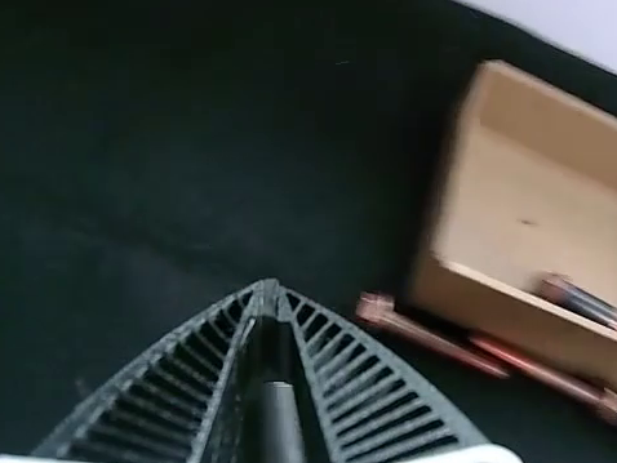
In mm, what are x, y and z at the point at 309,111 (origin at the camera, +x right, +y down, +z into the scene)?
(0, -66, 320)

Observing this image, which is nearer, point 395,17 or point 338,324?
point 338,324

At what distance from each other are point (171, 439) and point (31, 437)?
0.134 meters

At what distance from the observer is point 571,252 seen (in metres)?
0.324

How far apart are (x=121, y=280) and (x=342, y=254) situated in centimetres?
9.8

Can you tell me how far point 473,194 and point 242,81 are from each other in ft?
0.465

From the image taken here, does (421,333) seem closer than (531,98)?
Yes

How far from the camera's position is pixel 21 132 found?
0.851 ft

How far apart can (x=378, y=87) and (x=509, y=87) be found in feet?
0.247

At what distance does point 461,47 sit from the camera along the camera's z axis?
406mm

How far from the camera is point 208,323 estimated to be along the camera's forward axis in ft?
0.372

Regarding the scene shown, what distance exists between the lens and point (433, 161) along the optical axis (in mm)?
330

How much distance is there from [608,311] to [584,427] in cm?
5.8

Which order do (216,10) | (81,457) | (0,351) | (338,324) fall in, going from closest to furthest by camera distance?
(81,457) < (338,324) < (0,351) < (216,10)

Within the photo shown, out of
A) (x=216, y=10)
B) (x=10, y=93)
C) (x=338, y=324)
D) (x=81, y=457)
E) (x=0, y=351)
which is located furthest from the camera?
(x=216, y=10)

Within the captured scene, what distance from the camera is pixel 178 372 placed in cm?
10.1

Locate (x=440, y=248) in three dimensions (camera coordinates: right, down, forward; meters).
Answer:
(0.056, 0.007, 0.248)

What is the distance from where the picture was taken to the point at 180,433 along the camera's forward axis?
0.290 feet

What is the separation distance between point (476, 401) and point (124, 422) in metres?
0.199

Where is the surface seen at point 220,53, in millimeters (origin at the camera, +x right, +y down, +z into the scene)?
(-49, -99, 324)

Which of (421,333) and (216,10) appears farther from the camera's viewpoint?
(216,10)

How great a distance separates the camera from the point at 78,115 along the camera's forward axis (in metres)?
0.273

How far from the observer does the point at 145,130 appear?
280mm
